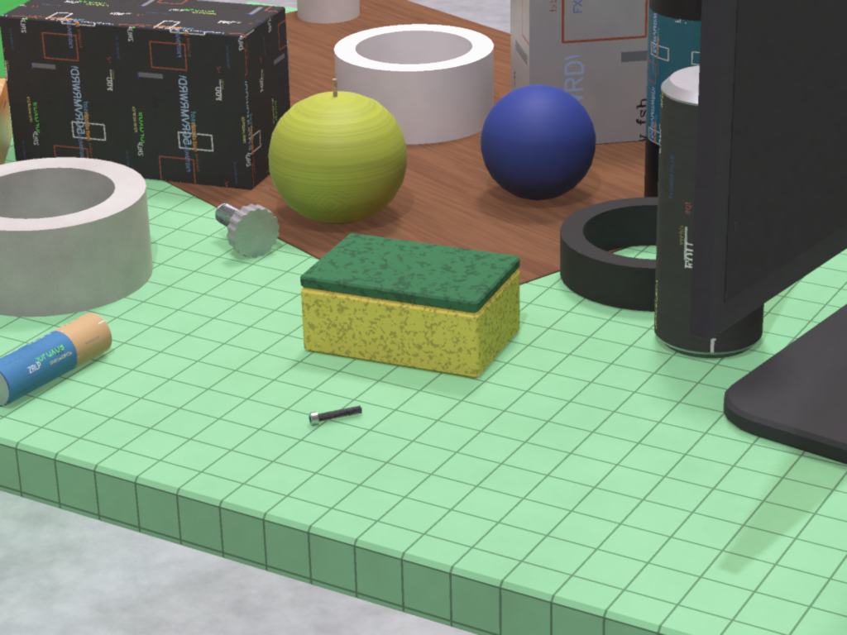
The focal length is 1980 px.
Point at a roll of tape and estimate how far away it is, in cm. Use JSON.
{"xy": [424, 88], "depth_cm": 123.3}
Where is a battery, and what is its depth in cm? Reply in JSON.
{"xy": [52, 356], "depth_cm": 94.1}
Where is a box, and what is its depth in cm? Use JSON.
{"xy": [149, 85], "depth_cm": 117.3}
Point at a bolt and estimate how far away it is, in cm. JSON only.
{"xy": [333, 414], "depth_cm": 90.5}
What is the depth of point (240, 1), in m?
4.943
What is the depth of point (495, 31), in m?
1.469
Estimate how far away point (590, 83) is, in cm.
122.0
